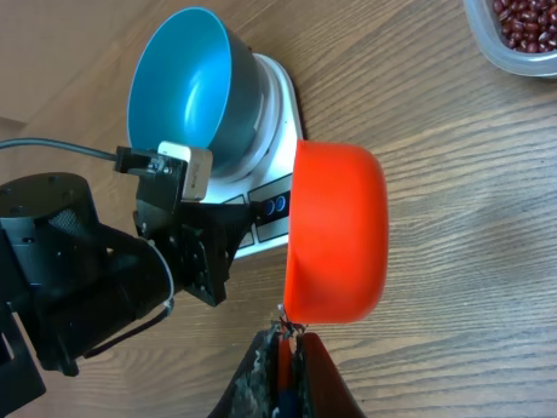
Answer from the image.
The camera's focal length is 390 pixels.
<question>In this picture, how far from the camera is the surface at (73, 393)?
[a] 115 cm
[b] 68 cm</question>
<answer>[b] 68 cm</answer>
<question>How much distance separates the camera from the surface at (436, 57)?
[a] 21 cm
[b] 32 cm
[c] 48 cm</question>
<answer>[b] 32 cm</answer>
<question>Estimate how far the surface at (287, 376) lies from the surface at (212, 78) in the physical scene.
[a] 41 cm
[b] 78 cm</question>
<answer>[a] 41 cm</answer>
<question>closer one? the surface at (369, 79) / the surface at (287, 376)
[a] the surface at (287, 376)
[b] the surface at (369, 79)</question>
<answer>[a] the surface at (287, 376)</answer>
